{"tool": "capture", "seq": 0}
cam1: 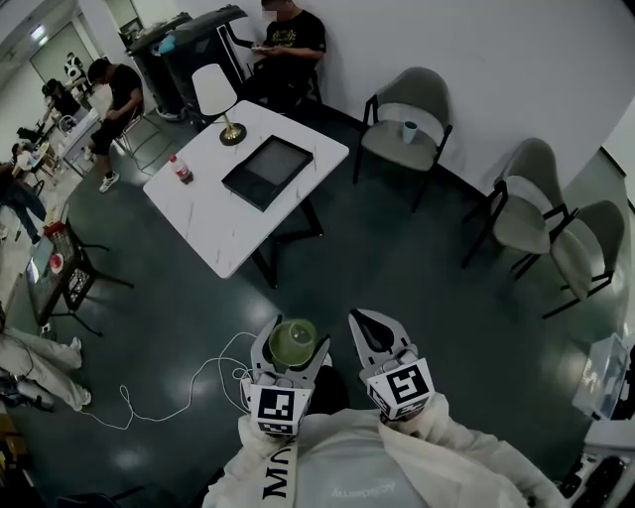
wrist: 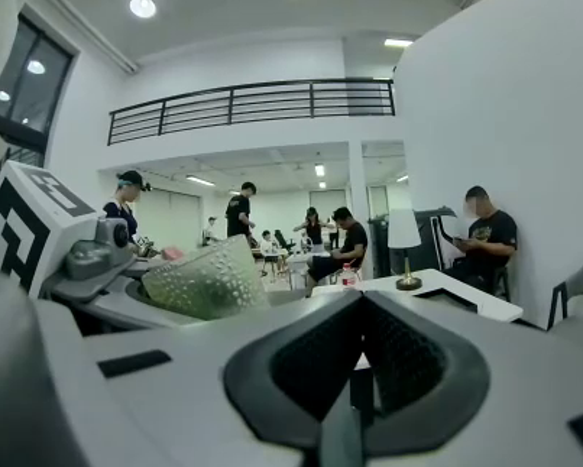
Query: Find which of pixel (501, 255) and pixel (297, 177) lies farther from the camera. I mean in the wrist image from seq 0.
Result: Of pixel (501, 255) and pixel (297, 177), the camera is farther from pixel (297, 177).
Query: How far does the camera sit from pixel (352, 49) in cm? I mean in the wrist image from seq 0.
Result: The camera is separated from pixel (352, 49) by 419 centimeters.
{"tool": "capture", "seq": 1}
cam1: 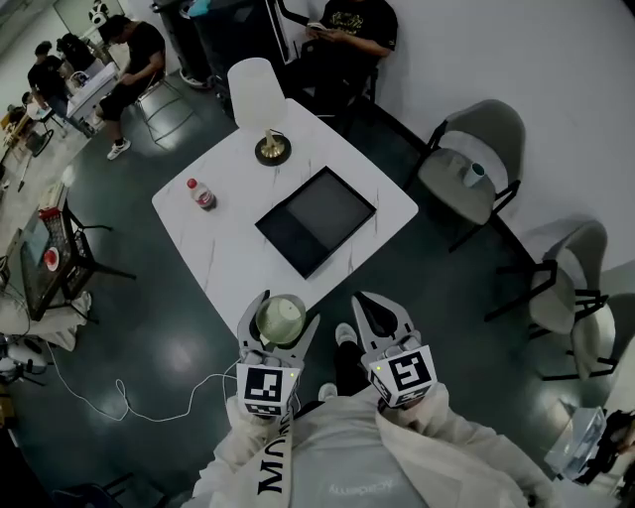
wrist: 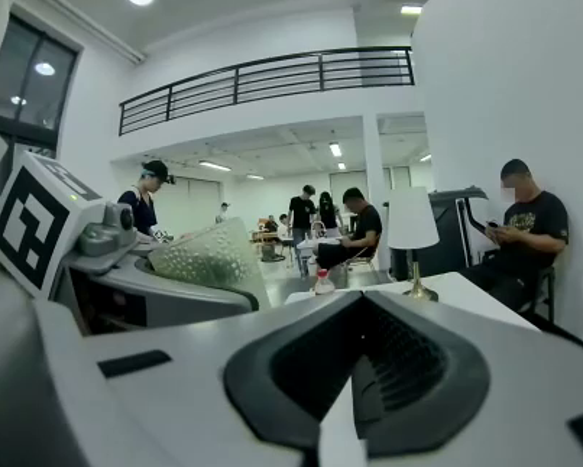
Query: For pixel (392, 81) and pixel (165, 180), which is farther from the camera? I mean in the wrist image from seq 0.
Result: Of pixel (392, 81) and pixel (165, 180), the one farther from the camera is pixel (165, 180).
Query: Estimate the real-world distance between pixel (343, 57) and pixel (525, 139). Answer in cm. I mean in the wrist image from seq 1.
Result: The segment joining pixel (343, 57) and pixel (525, 139) has a length of 325 centimeters.
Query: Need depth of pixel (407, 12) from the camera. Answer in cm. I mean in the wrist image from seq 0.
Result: The photo places pixel (407, 12) at a depth of 278 centimeters.
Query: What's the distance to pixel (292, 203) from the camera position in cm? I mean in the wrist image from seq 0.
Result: The distance from the camera to pixel (292, 203) is 719 centimeters.
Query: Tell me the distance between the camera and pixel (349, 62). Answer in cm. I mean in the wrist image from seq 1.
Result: The camera is separated from pixel (349, 62) by 285 centimeters.
